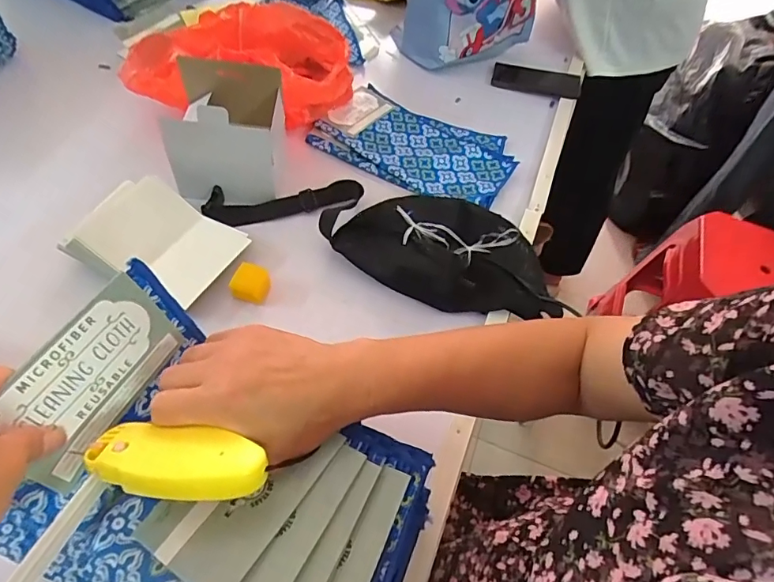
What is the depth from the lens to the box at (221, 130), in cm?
63.5
